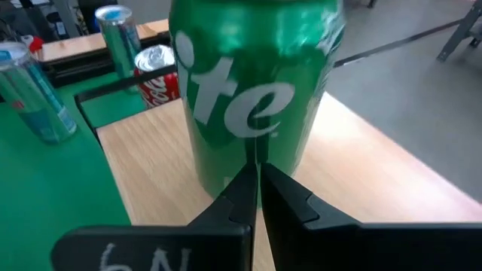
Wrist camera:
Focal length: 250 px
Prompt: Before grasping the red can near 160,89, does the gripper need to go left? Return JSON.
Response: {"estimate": true}

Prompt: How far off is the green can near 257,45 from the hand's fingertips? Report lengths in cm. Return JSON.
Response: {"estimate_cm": 5.7}

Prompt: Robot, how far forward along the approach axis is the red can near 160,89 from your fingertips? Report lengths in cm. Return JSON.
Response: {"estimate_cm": 21.0}

